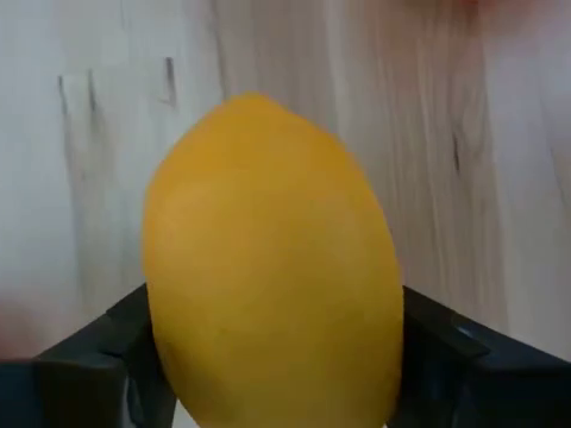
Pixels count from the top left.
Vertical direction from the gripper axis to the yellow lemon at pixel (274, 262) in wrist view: up
